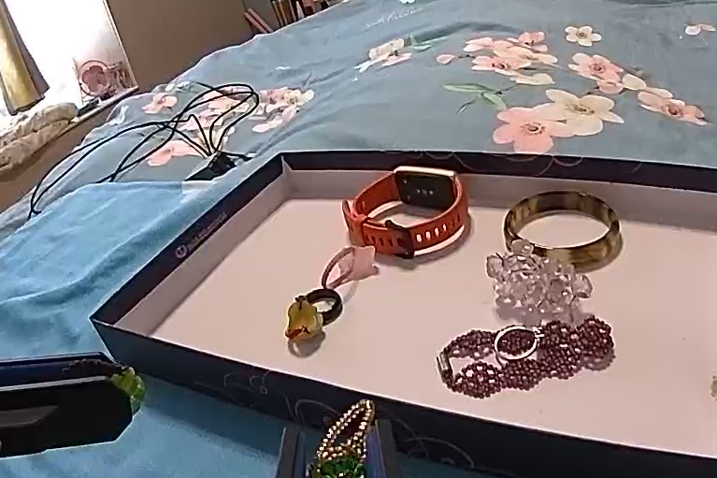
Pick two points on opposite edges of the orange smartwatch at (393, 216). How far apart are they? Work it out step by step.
Actual span ≈ 7.0 cm
Edges: (350, 235), (463, 187)
Span in pixels = √((463 − 350)² + (235 − 187)²) = 123 px
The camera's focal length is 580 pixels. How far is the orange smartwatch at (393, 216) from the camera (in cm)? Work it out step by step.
Distance from the camera = focal length × actual span / span in pixels = 580 × 7.0 / 123 = 33.0 cm
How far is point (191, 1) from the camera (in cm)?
249.0
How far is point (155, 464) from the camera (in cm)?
23.2
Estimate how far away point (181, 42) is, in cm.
250.7
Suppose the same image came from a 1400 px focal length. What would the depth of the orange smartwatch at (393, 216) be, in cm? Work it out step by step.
Distance from the camera = focal length × actual span / span in pixels = 1400 × 7.0 / 123 = 79.7 cm
